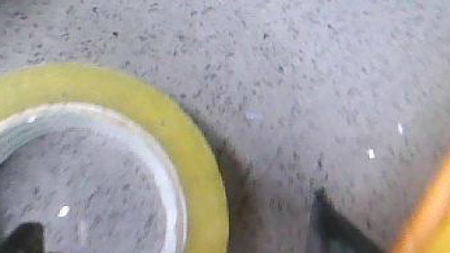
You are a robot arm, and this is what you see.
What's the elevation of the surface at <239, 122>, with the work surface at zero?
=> 0.0 cm.
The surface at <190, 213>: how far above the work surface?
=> 4.7 cm.
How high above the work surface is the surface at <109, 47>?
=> 0.0 cm.
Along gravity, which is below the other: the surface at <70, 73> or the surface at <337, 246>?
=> The surface at <70, 73>.
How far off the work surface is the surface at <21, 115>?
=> 4.6 cm.
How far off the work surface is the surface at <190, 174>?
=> 4.7 cm.
